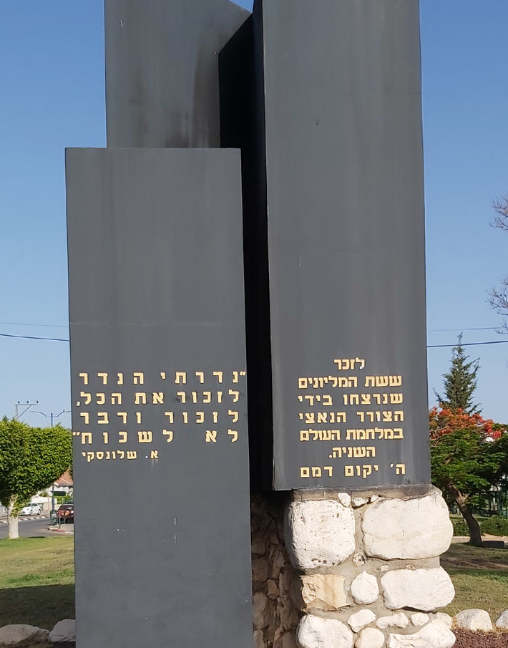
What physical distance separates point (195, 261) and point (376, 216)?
4.18 ft

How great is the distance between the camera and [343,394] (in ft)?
17.7

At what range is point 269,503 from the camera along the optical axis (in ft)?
21.3

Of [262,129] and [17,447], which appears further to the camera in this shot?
[17,447]

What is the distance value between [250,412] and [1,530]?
4009 centimetres

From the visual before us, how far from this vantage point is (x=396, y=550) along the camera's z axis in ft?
17.5

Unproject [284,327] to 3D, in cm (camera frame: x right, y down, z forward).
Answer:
(19, 2, 541)

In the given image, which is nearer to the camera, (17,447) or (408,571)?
(408,571)

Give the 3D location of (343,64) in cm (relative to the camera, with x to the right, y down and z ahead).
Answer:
(60, -173, 570)

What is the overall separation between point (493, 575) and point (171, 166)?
9.99m

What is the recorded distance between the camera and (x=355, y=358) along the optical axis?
5443 millimetres

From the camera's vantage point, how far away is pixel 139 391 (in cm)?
506

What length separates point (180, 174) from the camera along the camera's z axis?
5238mm

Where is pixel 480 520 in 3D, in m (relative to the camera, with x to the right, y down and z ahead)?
(7.68, 6.66, 28.63)

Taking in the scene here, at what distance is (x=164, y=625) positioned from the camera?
4.91 meters

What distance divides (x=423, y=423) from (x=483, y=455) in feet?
54.3

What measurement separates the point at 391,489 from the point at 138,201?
2.43 meters

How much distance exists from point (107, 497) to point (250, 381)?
1.84 meters

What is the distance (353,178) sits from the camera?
562 cm

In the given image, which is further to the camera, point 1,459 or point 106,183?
point 1,459

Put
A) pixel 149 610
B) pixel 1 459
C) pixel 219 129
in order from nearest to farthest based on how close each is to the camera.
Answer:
1. pixel 149 610
2. pixel 219 129
3. pixel 1 459

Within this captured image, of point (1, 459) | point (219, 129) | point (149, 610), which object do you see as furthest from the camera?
point (1, 459)

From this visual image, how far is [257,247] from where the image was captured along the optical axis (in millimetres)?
6065
